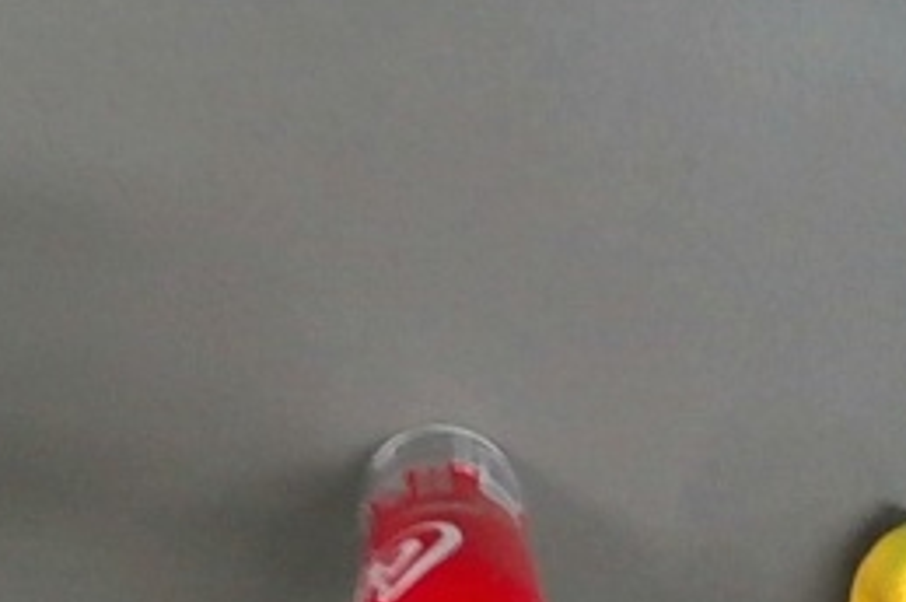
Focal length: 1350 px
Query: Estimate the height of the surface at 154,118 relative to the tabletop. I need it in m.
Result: ~0.000 m
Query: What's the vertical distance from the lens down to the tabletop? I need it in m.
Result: ~0.419 m
